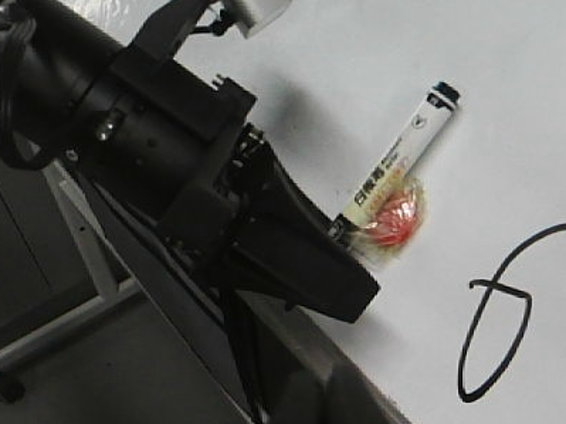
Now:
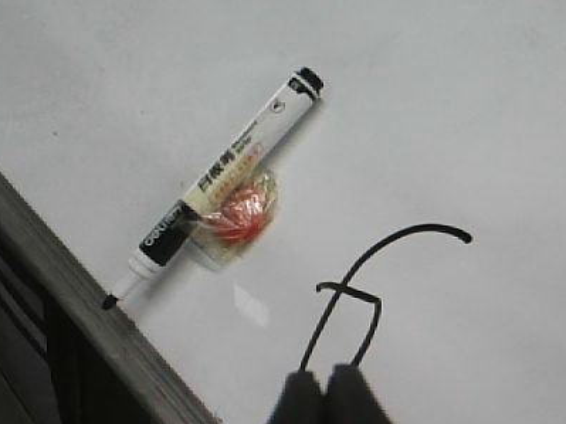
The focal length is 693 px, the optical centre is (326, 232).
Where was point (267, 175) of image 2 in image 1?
[415, 183]
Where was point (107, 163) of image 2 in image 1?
hidden
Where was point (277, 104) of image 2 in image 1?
[419, 120]
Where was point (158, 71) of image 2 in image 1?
[305, 88]
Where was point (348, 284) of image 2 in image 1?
[498, 281]
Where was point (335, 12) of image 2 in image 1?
[465, 18]
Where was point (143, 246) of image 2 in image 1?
hidden
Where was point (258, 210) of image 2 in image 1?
[409, 216]
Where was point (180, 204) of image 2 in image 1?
[341, 218]
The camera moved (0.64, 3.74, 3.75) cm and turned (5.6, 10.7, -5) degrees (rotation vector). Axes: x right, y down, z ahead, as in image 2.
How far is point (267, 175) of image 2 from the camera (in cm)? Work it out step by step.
Match in image 1: (415, 183)
Lens distortion: small
Corrected for the turn = (415, 183) rotated by (-5.6, -10.7, 5) degrees = (286, 253)
Shift in y = 253 − 175 = 78 px
Pixels from centre = 253 − 232 = 21 px
Depth = (focal length × move down − pixels from centre × move ahead) / shift = (693 × 3.74 − 21 × 3.75) / 78 = (2591.82 − 78.75) / 78 = 2513.07 / 78 = 32.2 cm
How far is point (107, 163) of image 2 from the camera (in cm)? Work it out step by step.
Match in image 1: hidden, so can't triangulate
Depth by eye ≈ 36.8 cm
